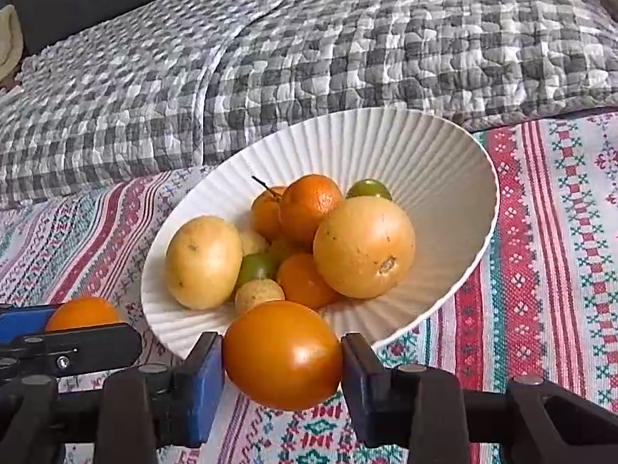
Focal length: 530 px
**When the small yellow fruit located at (204, 254) and the orange fruit located at (299, 277) are slid together sideways, which edge of the small yellow fruit located at (204, 254) makes contact, right or left?
a: right b: left**
a

**If this image were mirrored top-to-bottom, would the orange fruit located at (299, 277) then be to the right or left of the small yellow fruit located at (204, 254)?
a: right b: left**
a

